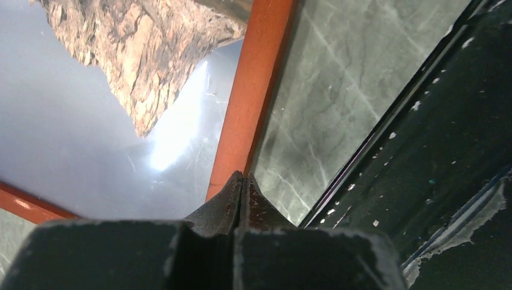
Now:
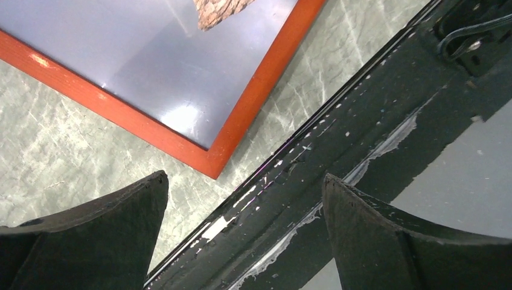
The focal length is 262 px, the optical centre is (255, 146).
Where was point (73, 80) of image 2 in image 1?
[50, 218]
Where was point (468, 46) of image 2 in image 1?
moved
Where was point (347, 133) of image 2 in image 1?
[375, 224]
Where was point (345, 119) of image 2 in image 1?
[367, 205]
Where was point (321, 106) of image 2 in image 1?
[324, 192]
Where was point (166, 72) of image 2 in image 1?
[125, 191]
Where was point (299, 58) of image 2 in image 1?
[273, 134]
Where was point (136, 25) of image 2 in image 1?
[81, 148]
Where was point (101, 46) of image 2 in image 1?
[62, 177]
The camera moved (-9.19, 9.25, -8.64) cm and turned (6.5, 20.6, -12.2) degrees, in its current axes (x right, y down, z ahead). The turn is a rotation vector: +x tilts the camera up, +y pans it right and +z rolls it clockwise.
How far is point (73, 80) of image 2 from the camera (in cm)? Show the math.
Match in image 1: (50, 218)
Lens distortion: small
With the camera's turn undone = (50, 218) rotated by (-6.5, -20.6, 12.2) degrees = (-216, 214)
Disparity in x = -216 - 73 = -289 px
Pixels from centre = -216 - 255 = -471 px
Depth = (focal length * move right - pixels from centre * move ahead) / disparity = (262 * (-9.19) - (-471) * (-8.64)) / (-289) = (-2407.78 - 4069.44) / (-289) = -6477.22 / (-289) = 22.4 cm
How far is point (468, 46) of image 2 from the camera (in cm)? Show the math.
Match in image 1: it moved, so can't triangulate
Estimated depth: about 24.6 cm
